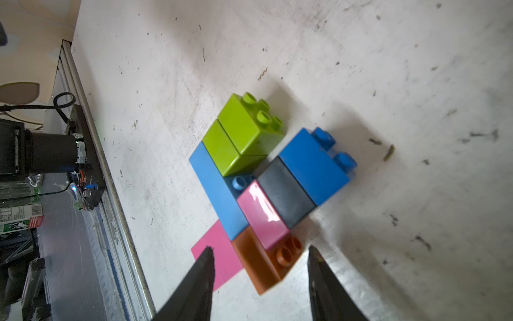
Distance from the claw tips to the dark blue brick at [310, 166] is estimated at 0.053 meters.
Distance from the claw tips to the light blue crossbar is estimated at 0.045 meters.
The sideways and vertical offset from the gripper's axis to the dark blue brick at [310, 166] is 0.023 meters to the right and 0.045 meters up.
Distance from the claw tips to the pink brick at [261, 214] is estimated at 0.021 meters.
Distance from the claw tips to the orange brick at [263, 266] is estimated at 0.005 meters.
